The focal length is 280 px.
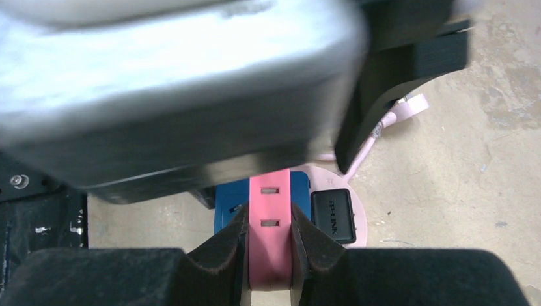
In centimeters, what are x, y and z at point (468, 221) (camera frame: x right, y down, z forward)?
(18.2, 6.3, 25.4)

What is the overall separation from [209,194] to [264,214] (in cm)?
7.9

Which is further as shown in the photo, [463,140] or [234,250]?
[463,140]

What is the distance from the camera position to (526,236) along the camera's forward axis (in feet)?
0.817

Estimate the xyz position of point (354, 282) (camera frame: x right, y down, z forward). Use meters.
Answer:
(0.009, 0.015, 0.031)

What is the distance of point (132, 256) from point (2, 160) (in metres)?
0.328

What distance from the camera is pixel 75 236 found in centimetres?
25.0

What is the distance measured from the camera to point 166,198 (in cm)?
26.3

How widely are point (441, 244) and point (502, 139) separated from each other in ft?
0.422

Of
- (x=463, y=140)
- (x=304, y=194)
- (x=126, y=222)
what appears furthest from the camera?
(x=463, y=140)

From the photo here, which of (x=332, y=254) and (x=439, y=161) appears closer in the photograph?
(x=332, y=254)

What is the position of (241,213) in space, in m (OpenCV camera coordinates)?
(-0.012, 0.025, 0.118)

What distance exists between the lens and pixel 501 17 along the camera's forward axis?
32.8 cm

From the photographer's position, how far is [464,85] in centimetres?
29.8

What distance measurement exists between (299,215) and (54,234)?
25.0cm

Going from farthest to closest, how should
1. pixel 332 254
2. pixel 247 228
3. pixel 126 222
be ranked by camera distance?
pixel 126 222
pixel 247 228
pixel 332 254

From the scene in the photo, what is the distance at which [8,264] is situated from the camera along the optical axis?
240 mm

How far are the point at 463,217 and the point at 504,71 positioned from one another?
6.91 inches

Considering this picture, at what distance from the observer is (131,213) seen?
259mm

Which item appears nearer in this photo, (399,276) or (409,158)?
(399,276)

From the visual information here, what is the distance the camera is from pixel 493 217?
255 mm

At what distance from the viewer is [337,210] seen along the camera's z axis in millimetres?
177

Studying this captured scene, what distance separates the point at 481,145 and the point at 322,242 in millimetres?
275
